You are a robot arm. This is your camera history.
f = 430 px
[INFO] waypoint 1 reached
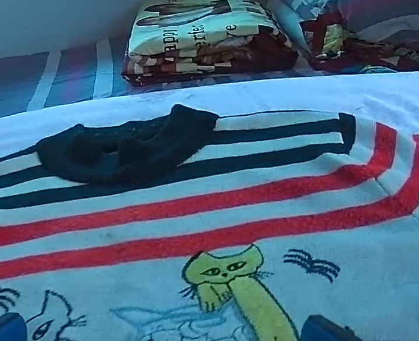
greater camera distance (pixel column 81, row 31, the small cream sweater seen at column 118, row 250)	pixel column 81, row 31
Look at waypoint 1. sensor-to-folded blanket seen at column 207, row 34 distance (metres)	1.2
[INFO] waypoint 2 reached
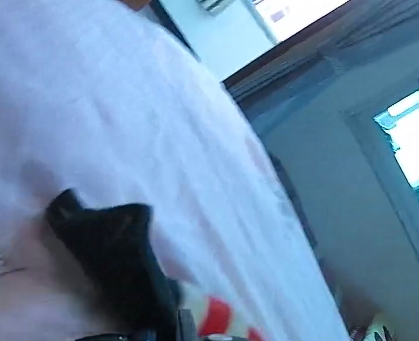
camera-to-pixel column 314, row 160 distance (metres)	1.9
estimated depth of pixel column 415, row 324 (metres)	1.7
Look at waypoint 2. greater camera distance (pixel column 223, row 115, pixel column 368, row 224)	pixel column 368, row 224
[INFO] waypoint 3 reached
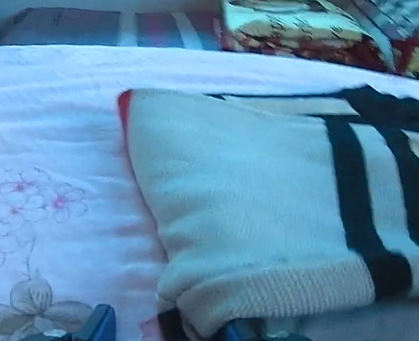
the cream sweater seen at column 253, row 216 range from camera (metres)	0.2
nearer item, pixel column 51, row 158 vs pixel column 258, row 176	pixel column 258, row 176
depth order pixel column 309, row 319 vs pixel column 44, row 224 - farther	pixel column 44, row 224
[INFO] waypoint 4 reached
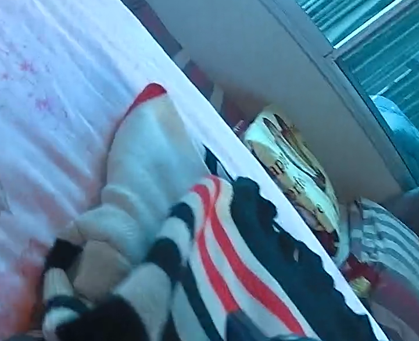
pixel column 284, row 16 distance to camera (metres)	1.7
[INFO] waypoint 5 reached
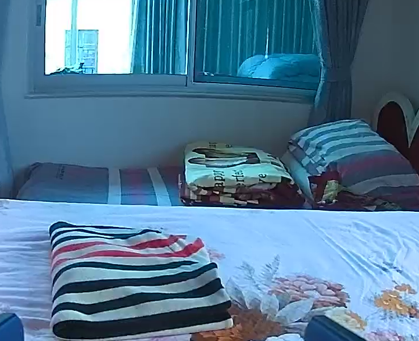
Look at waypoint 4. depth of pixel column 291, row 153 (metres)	1.5
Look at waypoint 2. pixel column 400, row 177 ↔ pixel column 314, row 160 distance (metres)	0.4
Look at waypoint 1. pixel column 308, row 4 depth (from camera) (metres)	1.4
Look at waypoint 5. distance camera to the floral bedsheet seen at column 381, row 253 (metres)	0.8
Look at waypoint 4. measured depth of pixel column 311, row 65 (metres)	1.8
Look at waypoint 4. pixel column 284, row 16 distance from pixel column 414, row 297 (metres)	1.2
